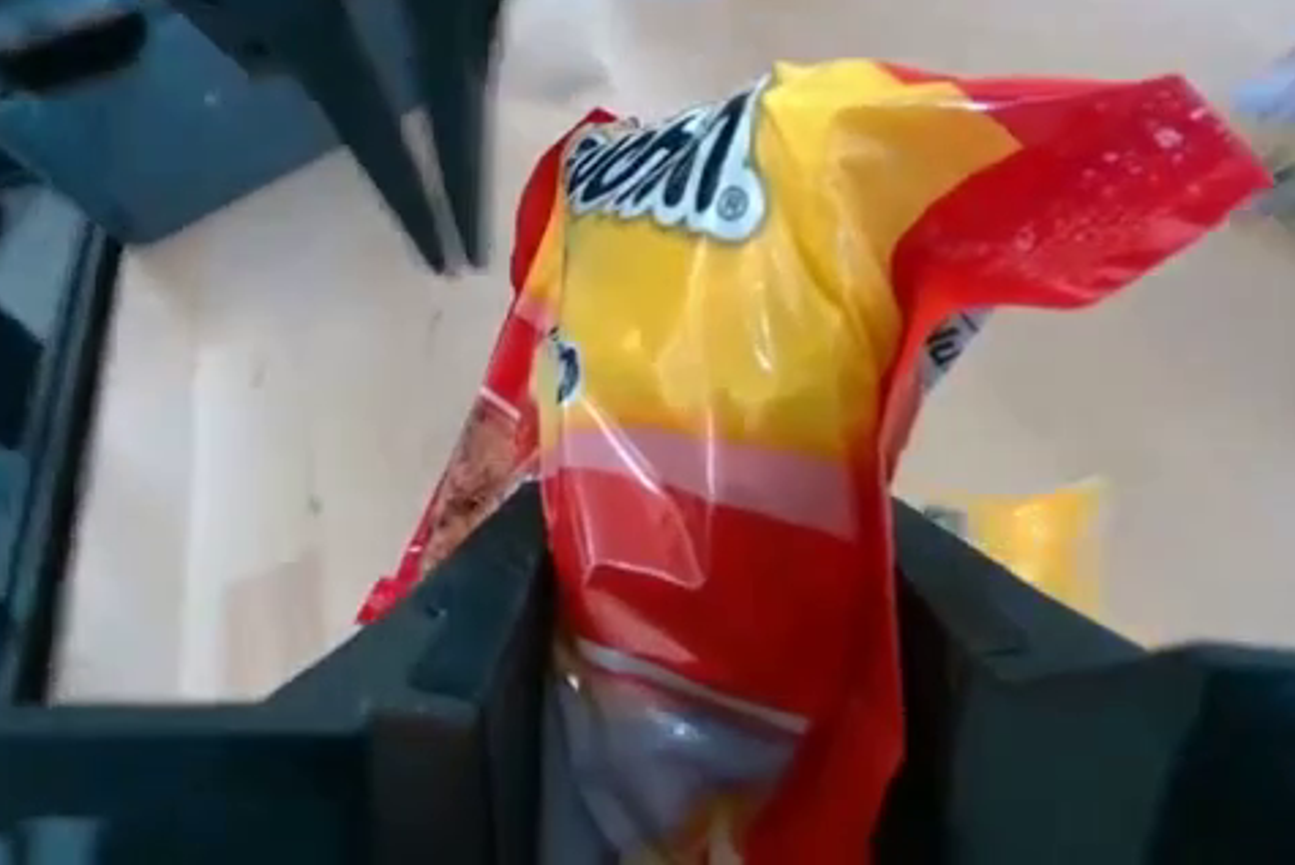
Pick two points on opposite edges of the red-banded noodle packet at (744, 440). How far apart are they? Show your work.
Actual size ~ 6.8 cm
Opposite edges: (565, 743), (959, 79)
Apparent size = sqrt((959 - 565)**2 + (743 - 79)**2) = 772 px
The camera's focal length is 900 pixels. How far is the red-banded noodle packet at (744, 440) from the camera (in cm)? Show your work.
Distance = focal length * actual size / apparent size = 900 * 6.8 / 772 = 7.9 cm
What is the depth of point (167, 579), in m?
0.273
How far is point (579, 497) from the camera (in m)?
0.080
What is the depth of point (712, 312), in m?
0.077
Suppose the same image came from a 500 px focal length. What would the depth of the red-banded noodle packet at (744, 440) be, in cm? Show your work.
Distance = focal length * actual size / apparent size = 500 * 6.8 / 772 = 4.4 cm
